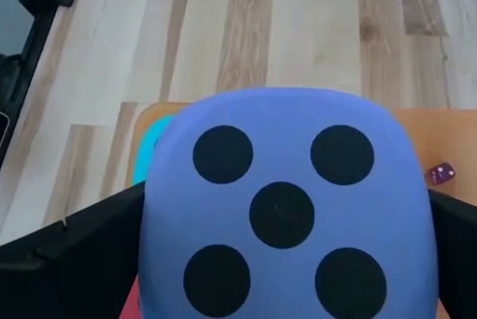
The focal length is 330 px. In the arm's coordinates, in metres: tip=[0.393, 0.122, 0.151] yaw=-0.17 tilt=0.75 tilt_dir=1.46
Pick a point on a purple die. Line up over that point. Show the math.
Purple die: at (286, 236)
Spot straight below the gripper: (280, 193)
Offset right in the image ≈ 0.001 m
Offset up in the image ≈ -0.016 m
Image right, in the arm's axes = (cos(yaw), sin(yaw)) = (cos(-0.17), sin(-0.17)) = (0.986, -0.169)
Image up, in the arm's axes = (-sin(yaw), cos(yaw)) = (0.169, 0.986)
Move = offset right × image right + offset up × image up = 0.001 × (0.986, -0.169) + (-0.016) × (0.169, 0.986) = (-0.002, -0.016) m
New position = tip + move = (0.393, 0.122) + (-0.002, -0.016) = (0.391, 0.106) m
Distance to move = √((-0.002)² + (-0.016)²) = 0.016 m
Lined up already (within 0.02 m)? 0.016 < 0.02, so yes
